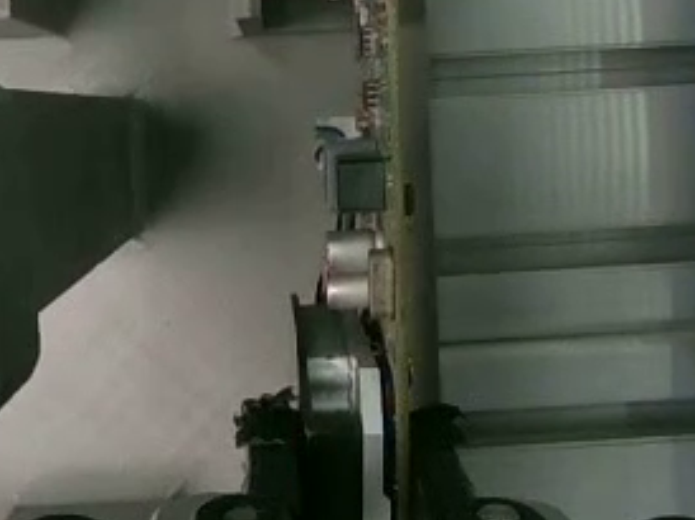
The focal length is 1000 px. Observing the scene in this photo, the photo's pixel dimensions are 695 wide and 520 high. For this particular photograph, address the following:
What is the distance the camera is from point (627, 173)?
225 mm

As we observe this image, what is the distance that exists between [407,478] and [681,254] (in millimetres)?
113

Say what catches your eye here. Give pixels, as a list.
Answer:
- gpu [379, 105]

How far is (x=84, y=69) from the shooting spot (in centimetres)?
21.1

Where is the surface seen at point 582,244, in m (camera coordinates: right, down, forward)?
(0.052, -0.004, 0.227)

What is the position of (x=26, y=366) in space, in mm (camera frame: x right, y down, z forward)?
(-28, 9, 88)

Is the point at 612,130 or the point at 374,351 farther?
the point at 612,130

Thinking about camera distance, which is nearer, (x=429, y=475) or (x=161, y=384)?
(x=429, y=475)

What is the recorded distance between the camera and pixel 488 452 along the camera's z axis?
235 millimetres

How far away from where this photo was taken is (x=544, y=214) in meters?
0.226

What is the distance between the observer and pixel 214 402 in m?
0.224

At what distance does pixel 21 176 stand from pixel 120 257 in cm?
13.0

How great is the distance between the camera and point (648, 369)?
0.233 metres

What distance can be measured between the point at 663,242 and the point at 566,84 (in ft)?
0.136

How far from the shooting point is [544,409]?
0.766ft

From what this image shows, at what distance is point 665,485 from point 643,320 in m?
0.038

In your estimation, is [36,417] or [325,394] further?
[36,417]

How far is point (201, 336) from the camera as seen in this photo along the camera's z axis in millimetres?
221
